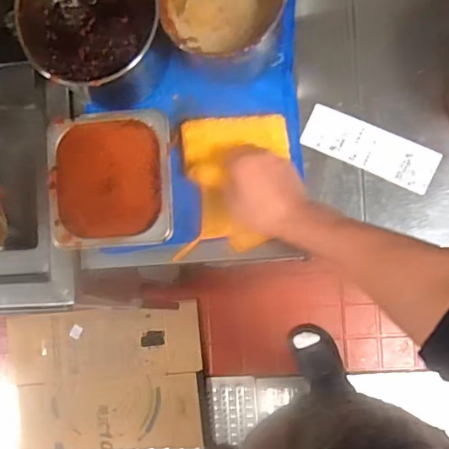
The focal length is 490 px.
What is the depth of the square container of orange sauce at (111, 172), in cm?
66.0
